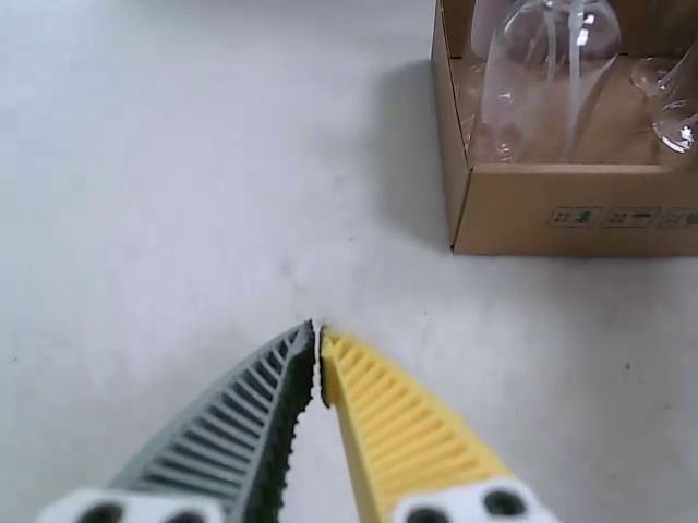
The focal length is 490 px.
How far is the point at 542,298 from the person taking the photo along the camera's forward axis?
248mm

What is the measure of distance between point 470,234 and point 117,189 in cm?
22.6

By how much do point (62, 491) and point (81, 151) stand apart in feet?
0.762

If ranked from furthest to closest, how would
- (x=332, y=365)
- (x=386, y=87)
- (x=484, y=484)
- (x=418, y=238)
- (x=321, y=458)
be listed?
(x=386, y=87)
(x=418, y=238)
(x=321, y=458)
(x=332, y=365)
(x=484, y=484)

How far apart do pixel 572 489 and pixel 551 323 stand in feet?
0.248

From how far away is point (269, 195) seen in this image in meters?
0.307

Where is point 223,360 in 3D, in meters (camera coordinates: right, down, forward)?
(-0.062, 0.047, 0.240)

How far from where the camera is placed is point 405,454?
0.091 m

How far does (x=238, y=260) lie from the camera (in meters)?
0.278

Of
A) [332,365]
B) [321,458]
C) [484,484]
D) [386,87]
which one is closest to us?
[484,484]

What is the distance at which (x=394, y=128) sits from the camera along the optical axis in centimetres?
33.5

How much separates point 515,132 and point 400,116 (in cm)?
8.0

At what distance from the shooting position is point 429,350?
0.236m

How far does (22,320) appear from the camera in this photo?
0.865ft

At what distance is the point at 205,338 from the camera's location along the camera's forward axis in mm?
249

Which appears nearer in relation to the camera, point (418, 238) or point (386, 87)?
point (418, 238)

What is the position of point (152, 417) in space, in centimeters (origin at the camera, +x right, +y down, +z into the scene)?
(-9.0, 7.0, 22.3)

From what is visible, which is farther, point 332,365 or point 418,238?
point 418,238

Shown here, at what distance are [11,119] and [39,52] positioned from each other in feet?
0.284

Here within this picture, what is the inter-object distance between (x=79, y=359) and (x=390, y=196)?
19.0 centimetres

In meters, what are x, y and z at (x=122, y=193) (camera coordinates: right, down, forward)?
(-0.147, -0.045, 0.318)

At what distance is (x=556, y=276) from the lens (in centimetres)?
25.4
